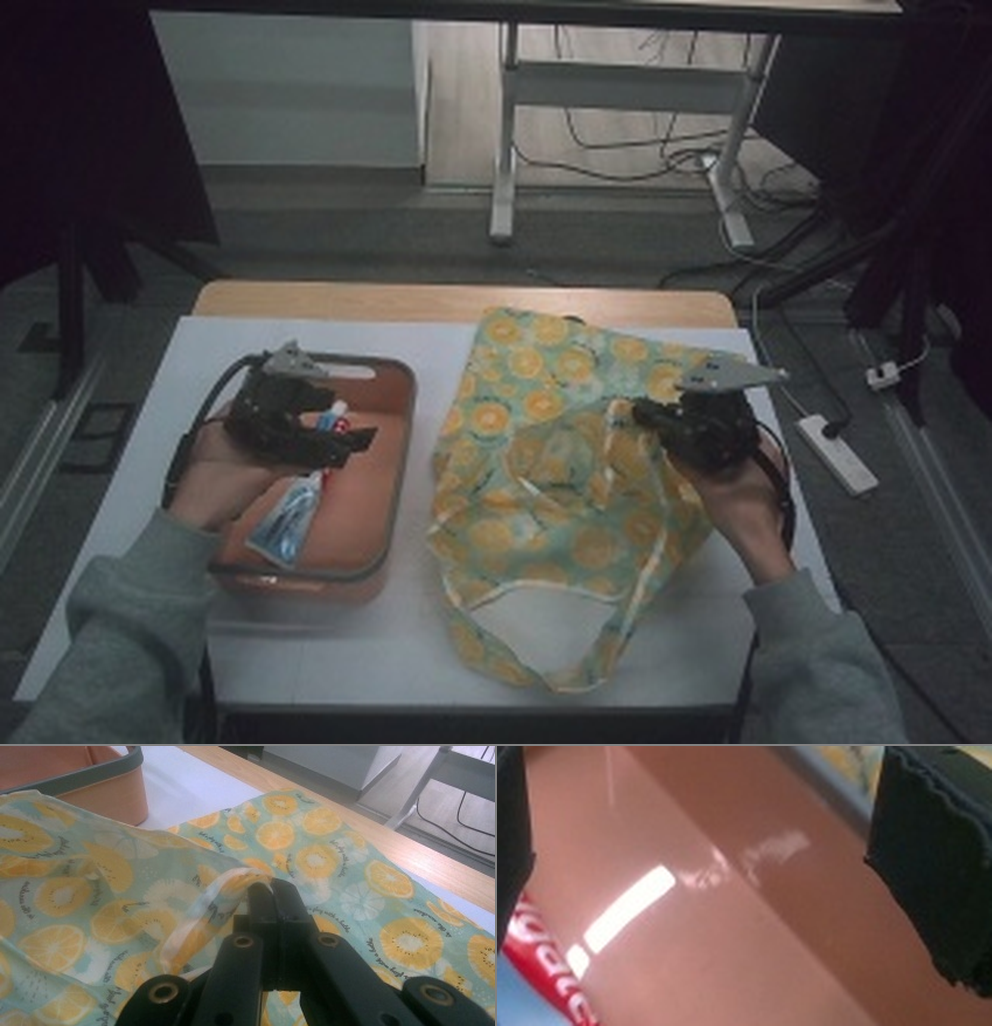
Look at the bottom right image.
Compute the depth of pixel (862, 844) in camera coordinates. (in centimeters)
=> 16.2 centimeters
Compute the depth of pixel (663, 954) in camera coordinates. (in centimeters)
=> 22.1 centimeters
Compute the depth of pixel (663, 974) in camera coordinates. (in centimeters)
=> 21.8 centimeters
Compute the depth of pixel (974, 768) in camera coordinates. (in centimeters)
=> 10.1 centimeters
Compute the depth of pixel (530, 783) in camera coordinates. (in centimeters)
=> 23.5 centimeters
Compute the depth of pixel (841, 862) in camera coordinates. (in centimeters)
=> 17.6 centimeters
